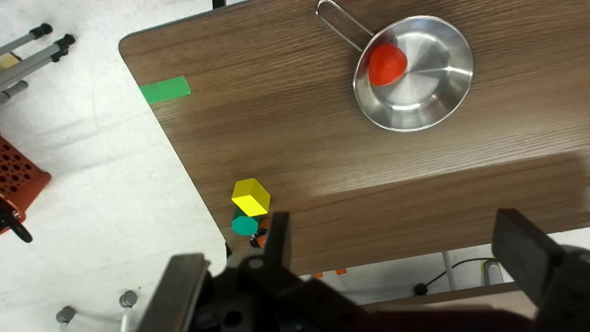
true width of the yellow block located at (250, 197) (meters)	0.04
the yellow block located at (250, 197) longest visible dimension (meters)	0.06
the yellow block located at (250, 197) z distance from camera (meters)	0.51
